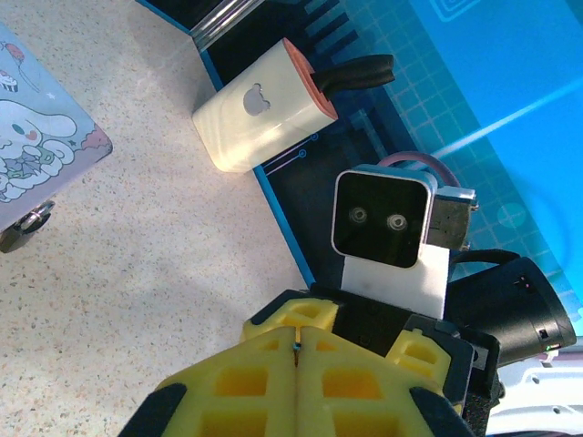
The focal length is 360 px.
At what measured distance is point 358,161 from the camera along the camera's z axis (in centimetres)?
70.9

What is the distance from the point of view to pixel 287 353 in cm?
7.5

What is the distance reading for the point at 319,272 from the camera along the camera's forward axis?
2.469ft

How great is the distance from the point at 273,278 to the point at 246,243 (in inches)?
3.02

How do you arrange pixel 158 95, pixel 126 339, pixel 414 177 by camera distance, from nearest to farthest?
pixel 414 177
pixel 126 339
pixel 158 95

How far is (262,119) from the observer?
0.552 meters

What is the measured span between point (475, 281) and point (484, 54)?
55.3 centimetres

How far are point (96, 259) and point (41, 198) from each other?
0.370 feet

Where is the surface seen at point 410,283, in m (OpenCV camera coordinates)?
(0.056, 0.031, 0.165)

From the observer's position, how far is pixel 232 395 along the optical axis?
0.233 feet

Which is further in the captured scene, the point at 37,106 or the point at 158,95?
the point at 158,95

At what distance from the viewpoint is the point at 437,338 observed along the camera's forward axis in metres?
0.135

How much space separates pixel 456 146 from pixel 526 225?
180 millimetres

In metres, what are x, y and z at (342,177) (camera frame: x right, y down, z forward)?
(0.024, -0.019, 0.167)

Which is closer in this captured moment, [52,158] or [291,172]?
[52,158]

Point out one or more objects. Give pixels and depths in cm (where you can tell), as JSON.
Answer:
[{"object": "padlock", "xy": [20, 229]}, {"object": "tin", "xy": [41, 164], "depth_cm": 24.0}]

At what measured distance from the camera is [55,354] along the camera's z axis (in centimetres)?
26.2

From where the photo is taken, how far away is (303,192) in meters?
0.757
